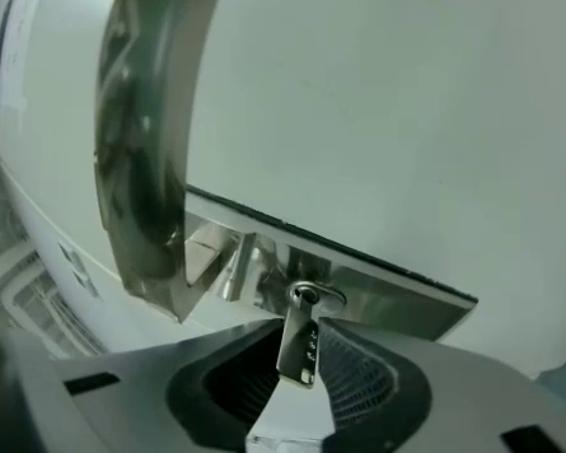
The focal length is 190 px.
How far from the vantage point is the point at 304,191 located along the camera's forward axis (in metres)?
0.108

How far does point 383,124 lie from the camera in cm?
8.3

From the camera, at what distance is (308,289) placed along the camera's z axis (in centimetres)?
13.4

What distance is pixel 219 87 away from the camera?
92 mm

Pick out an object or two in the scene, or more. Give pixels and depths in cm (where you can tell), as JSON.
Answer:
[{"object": "metal lock plate", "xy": [392, 302]}, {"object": "lock cylinder", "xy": [310, 292], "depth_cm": 13.4}, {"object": "lever door handle", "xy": [150, 120]}, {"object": "silver key", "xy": [300, 337]}]

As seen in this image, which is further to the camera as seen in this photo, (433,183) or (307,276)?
(307,276)

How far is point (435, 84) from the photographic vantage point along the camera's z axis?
0.067m

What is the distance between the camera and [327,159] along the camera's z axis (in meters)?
0.098

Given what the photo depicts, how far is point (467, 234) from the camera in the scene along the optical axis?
0.095 meters

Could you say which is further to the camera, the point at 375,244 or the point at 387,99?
the point at 375,244

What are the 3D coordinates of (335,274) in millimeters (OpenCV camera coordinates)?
(36, 34, 130)

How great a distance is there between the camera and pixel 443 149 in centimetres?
8.0

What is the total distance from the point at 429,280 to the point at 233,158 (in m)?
0.156

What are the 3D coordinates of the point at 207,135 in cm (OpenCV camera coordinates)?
(-4.5, -5.4, 10.5)

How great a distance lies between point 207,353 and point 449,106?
16.0 cm

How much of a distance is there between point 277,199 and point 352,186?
4.4 centimetres
